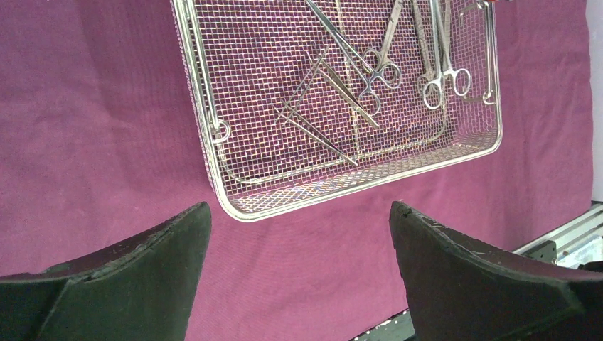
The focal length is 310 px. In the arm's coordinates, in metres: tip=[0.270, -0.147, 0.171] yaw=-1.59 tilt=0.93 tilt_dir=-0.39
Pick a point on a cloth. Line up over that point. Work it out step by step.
Cloth: at (103, 167)
Where the gripper would land: (228, 185)
Offset right in the picture ≈ -0.101 m
Offset up in the picture ≈ 0.019 m
Picture right, in the arm's axes = (cos(yaw), sin(yaw)) = (cos(-1.59), sin(-1.59)) = (-0.019, -1.000)
Picture up, in the arm's axes = (-sin(yaw), cos(yaw)) = (1.000, -0.019)
Move = offset right × picture right + offset up × picture up = -0.101 × (-0.019, -1.000) + 0.019 × (1.000, -0.019) = (0.021, 0.101) m
New position = tip + move = (0.270, -0.147) + (0.021, 0.101) = (0.291, -0.046) m
Distance to move = √(0.021² + 0.101²) = 0.103 m
Lined up already (within 0.02 m)? 0.103 ≥ 0.02, so no
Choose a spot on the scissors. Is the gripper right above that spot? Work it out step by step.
Scissors: at (392, 83)
Where the gripper would land: (228, 185)
Offset right in the picture ≈ 0.199 m
Offset up in the picture ≈ 0.117 m
Picture right, in the arm's axes = (cos(yaw), sin(yaw)) = (cos(-1.59), sin(-1.59)) = (-0.019, -1.000)
Picture up, in the arm's axes = (-sin(yaw), cos(yaw)) = (1.000, -0.019)
Move = offset right × picture right + offset up × picture up = 0.199 × (-0.019, -1.000) + 0.117 × (1.000, -0.019) = (0.113, -0.201) m
New position = tip + move = (0.270, -0.147) + (0.113, -0.201) = (0.383, -0.348) m
Distance to move = √(0.113² + (-0.201)²) = 0.231 m
Lined up (within 0.02 m)? 0.231 ≥ 0.02, so no
